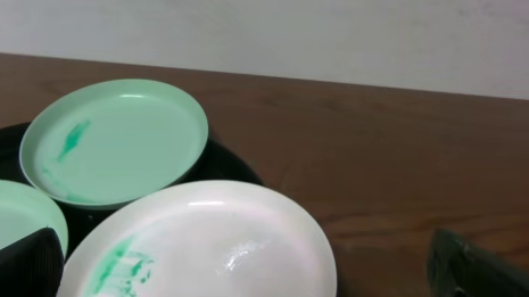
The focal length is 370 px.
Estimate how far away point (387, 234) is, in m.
0.325
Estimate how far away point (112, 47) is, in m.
0.605
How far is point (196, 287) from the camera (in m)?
0.263
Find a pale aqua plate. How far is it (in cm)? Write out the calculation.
Position in the image: (113, 142)
Opposite edges: (27, 179), (200, 105)
Size in the image = √((200 - 27)² + (179 - 105)²) = 188 px
Physical size ≈ 18.3 cm
Depth = focal length × physical size / size in the image = 370 × 18.3 / 188 = 36.0 cm
